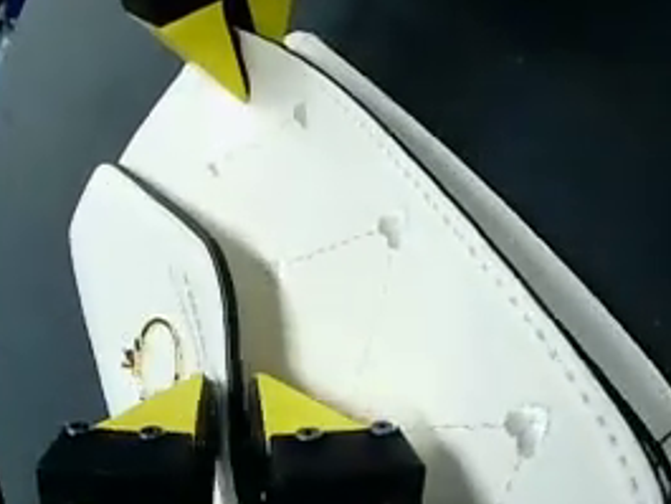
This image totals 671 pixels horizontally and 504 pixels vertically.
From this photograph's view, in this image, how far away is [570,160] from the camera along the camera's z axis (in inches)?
5.18

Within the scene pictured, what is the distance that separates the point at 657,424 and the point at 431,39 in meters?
0.130

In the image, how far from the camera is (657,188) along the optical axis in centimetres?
11.6

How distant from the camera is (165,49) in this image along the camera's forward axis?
0.887 feet

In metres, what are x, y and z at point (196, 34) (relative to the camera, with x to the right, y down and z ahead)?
(-0.039, -0.063, 0.143)

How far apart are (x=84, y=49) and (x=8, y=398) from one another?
304 millimetres

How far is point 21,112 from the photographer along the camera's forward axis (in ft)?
1.480

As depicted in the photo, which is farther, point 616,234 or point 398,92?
point 398,92

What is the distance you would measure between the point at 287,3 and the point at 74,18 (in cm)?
33.0

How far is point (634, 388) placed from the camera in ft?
0.364

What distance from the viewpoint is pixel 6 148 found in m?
0.478

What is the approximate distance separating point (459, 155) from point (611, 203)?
0.048 metres

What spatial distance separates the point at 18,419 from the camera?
1.210 feet

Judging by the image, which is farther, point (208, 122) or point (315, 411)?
point (208, 122)

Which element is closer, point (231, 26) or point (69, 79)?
point (231, 26)

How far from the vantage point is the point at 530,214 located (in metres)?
0.138

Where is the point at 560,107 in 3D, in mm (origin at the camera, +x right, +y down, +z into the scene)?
(63, -37, 134)

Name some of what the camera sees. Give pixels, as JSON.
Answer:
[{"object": "small ring clasp", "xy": [153, 345]}]
